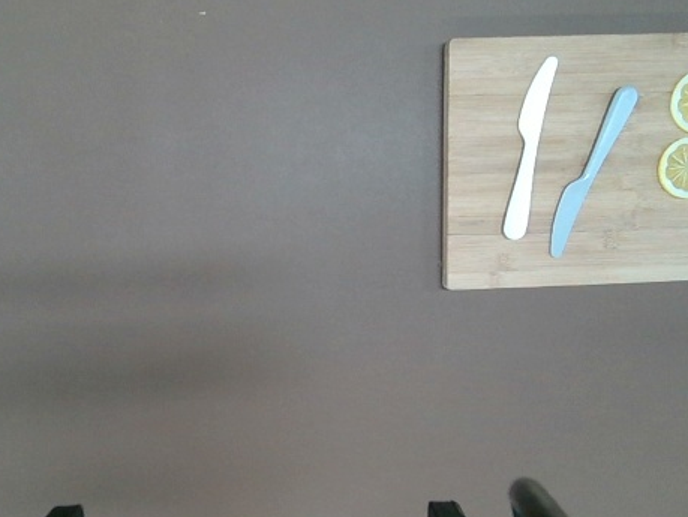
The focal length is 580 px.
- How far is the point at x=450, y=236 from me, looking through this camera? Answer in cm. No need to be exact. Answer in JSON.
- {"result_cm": 59}
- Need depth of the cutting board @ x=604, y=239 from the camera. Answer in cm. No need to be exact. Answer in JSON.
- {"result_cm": 61}
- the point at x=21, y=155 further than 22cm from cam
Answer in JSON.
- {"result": true}
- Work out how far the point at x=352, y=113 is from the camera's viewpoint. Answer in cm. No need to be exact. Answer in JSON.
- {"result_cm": 57}
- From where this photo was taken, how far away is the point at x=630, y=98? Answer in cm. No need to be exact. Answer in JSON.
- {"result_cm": 59}
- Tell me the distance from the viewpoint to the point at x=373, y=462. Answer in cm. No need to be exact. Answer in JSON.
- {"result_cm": 62}
